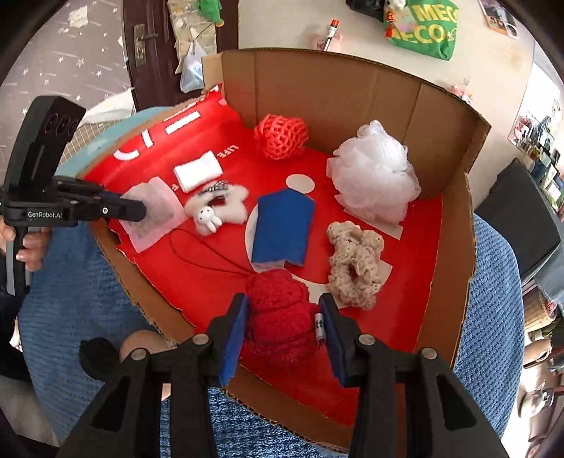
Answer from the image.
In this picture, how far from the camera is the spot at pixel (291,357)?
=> 3.9 in
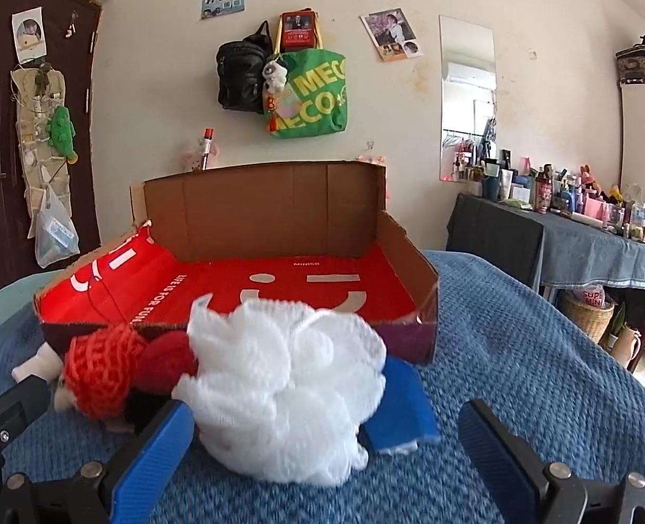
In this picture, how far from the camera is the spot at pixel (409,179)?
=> 55.7 in
